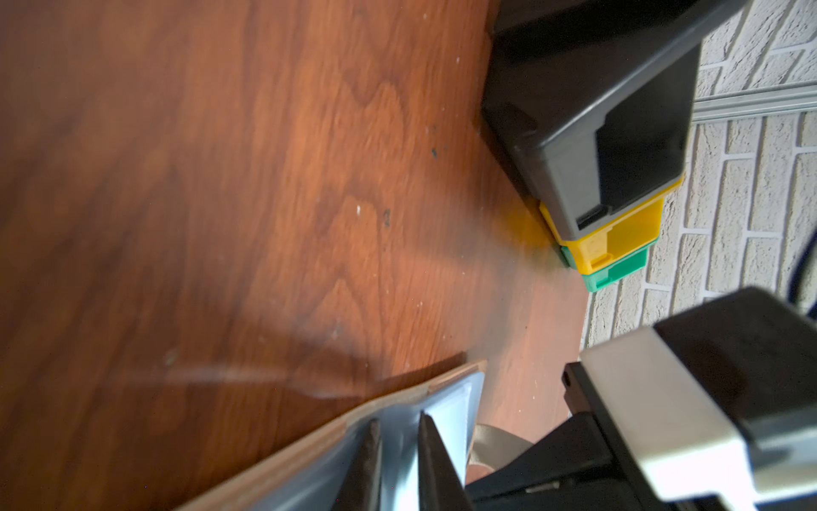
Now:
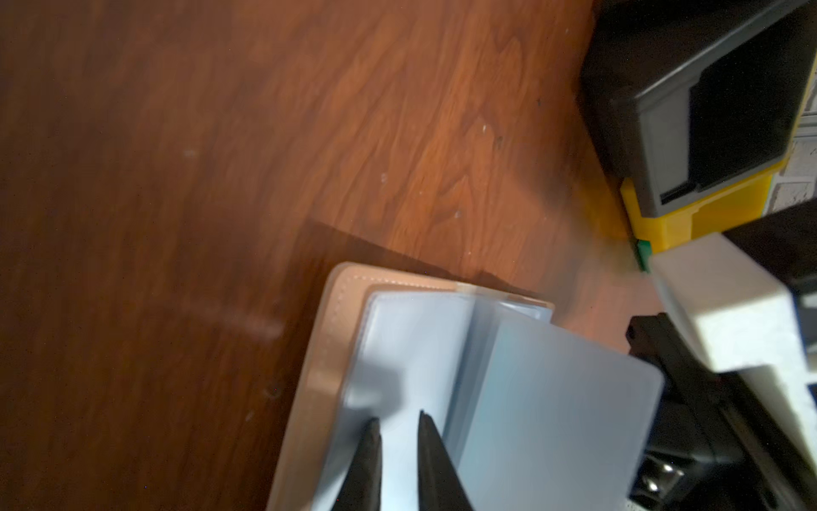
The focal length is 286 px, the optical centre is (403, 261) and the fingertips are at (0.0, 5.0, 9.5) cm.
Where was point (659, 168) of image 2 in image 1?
[573, 201]
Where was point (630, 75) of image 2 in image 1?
[534, 113]
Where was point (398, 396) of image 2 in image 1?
out of view
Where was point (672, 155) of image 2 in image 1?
[584, 187]
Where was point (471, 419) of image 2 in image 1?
out of view
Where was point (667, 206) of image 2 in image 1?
[584, 231]
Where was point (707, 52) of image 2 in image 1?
[608, 97]
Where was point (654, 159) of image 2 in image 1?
[567, 194]
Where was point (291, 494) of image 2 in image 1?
out of view
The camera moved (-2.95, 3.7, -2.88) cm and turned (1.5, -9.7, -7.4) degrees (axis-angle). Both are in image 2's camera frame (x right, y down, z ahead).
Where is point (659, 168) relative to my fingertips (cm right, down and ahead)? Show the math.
In image 1: (573, 201)
Lens distortion: small
With the camera's turn undone = (573, 201) rotated by (-1.5, 9.7, 7.4) degrees = (653, 230)
Disparity in y = 230 - 168 = 62 px
Pixels from centre = 230 - 261 = -31 px
Depth = (focal length * move down - pixels from centre * move ahead) / disparity = (286 * 3.7 - (-31) * (-2.88)) / 62 = (1058.2 - 89.28) / 62 = 968.92 / 62 = 15.6 cm
Right of the camera ≈ 14.0 cm
Down from the camera ≈ -4.8 cm
Offset = (right, down, depth) - fingertips = (14.0, -4.8, 15.6) - (0.0, 5.0, 9.5) = (14.0, -9.8, 6.1) cm
If I closed now, would that point be between the fingertips? no
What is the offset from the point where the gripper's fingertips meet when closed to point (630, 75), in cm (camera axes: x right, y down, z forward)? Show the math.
In image 1: (534, 113)
Lens distortion: small
With the camera's turn undone = (534, 113) rotated by (-1.5, 9.7, 7.4) degrees = (616, 130)
Disparity in y = 130 - 75 = 55 px
Pixels from centre = 130 - 261 = -131 px
Depth = (focal length * move down - pixels from centre * move ahead) / disparity = (286 * 3.7 - (-131) * (-2.88)) / 55 = (1058.2 - 377.28) / 55 = 680.92 / 55 = 12.4 cm
Right of the camera ≈ 9.9 cm
Down from the camera ≈ -7.6 cm
Offset = (right, down, depth) - fingertips = (9.9, -7.6, 12.4) - (0.0, 5.0, 9.5) = (9.9, -12.6, 2.9) cm
If I closed now, would that point be between the fingertips? no
